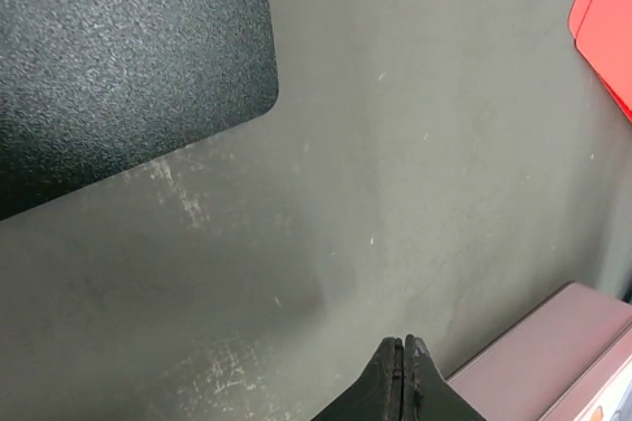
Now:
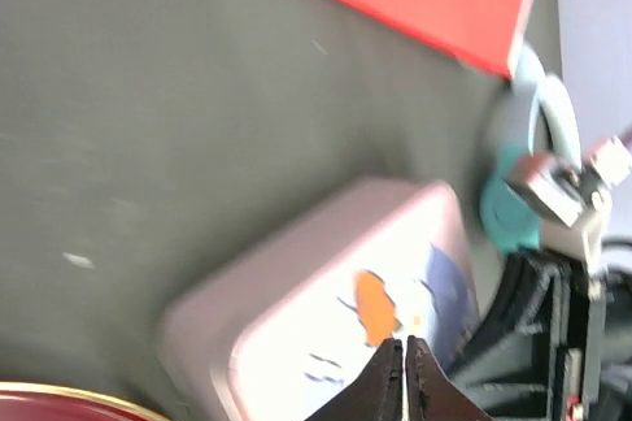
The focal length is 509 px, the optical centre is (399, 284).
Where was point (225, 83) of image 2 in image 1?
[526, 190]
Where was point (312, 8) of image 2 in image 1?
[603, 117]
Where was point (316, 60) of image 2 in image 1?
[586, 167]
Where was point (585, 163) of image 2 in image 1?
out of view
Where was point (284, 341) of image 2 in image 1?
out of view
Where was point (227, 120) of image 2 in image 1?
[514, 225]
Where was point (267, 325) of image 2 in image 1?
out of view
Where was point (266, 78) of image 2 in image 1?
[551, 185]
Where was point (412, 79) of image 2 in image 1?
out of view
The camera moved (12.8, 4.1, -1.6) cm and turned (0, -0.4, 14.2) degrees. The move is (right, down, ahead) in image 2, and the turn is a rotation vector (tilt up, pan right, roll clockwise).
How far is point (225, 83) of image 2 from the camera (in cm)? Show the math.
Match in image 1: (526, 190)
Lens distortion: small
With the camera's turn undone = (526, 190) rotated by (0, 0.4, -14.2) degrees = (503, 161)
Shift in x = 503 − 225 = 278 px
Pixels from centre = 503 − 399 = 104 px
Depth = (focal length × move right − pixels from centre × move ahead) / shift = (509 × 12.8 − 104 × (-1.6)) / 278 = (6515.2 − (-166.4)) / 278 = 6681.6 / 278 = 24.0 cm
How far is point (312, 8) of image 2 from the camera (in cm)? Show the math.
Match in image 1: (603, 117)
Lens distortion: small
With the camera's turn undone = (603, 117) rotated by (0, 0.4, -14.2) degrees = (560, 71)
Shift in x = 560 − 312 = 248 px
Pixels from centre = 560 − 399 = 161 px
Depth = (focal length × move right − pixels from centre × move ahead) / shift = (509 × 12.8 − 161 × (-1.6)) / 248 = (6515.2 − (-257.6)) / 248 = 6772.8 / 248 = 27.3 cm
